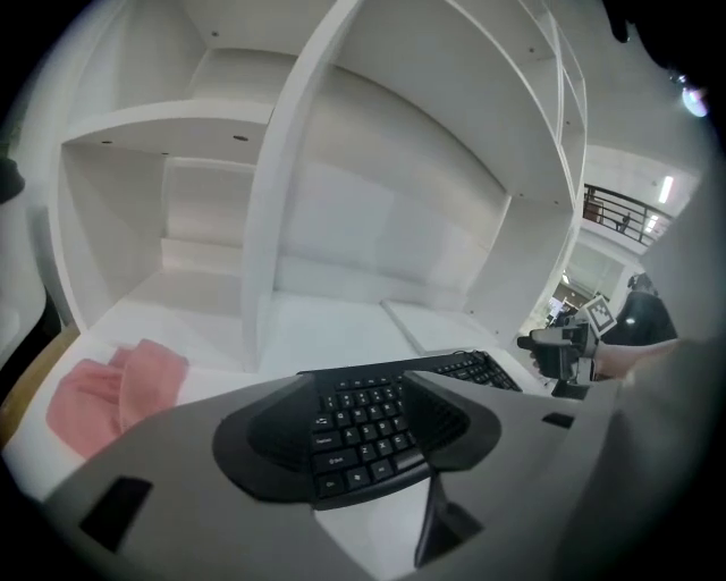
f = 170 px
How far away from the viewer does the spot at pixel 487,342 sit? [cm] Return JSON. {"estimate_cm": 44.8}
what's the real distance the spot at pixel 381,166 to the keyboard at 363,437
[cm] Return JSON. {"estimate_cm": 46.3}
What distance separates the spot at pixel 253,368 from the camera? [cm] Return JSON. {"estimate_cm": 17.9}
